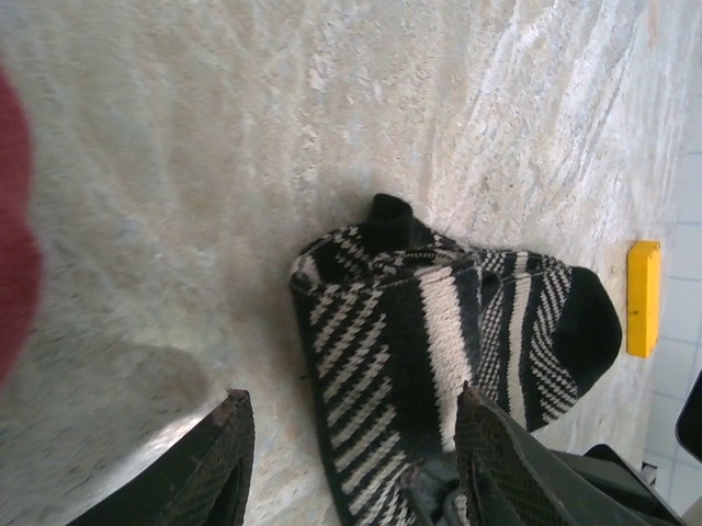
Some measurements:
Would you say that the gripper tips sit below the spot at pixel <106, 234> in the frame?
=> Yes.
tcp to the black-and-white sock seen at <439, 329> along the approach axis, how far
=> The black-and-white sock seen at <439, 329> is 1.8 centimetres ahead.
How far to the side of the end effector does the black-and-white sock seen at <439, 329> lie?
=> Should be 2.1 centimetres to the right.
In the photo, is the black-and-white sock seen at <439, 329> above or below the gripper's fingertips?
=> The black-and-white sock seen at <439, 329> appears above the gripper's fingertips in the photo.
